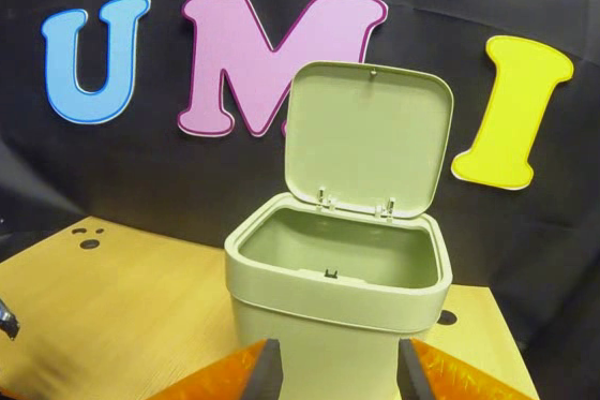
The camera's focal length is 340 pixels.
Which way does the lid have to go in the picture to reach the pale green garbage bin at x=338, y=260? Up or down? down
Is the lid broader than 10 centimeters? Return a boolean. true
